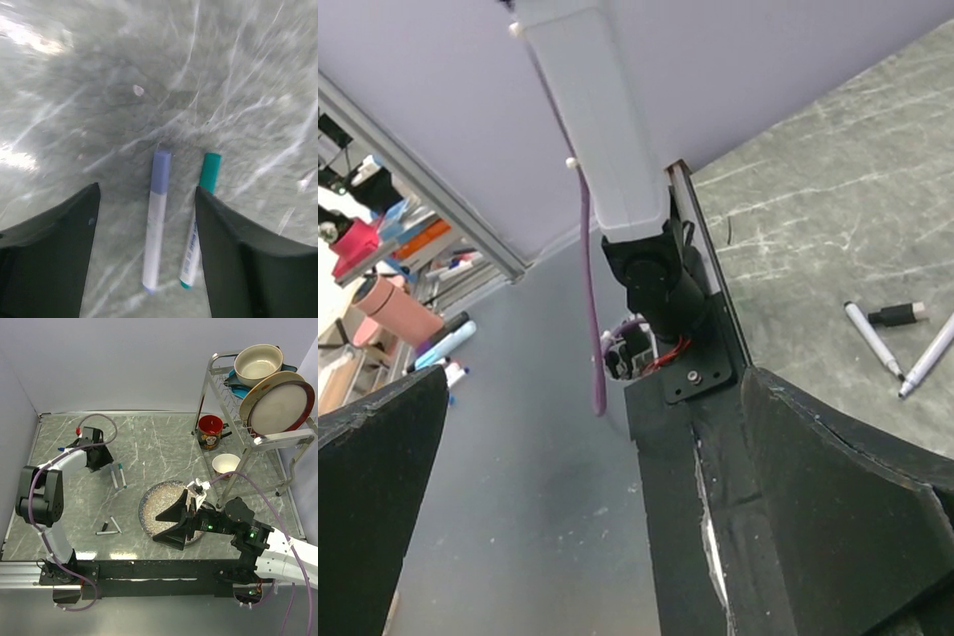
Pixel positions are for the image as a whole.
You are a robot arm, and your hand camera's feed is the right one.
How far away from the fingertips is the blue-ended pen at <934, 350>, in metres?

0.332

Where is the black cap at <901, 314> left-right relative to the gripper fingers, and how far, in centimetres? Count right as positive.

+23.1

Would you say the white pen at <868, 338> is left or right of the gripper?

right

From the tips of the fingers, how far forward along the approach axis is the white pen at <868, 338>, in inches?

6.7

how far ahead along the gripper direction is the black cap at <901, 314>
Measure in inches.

7.1

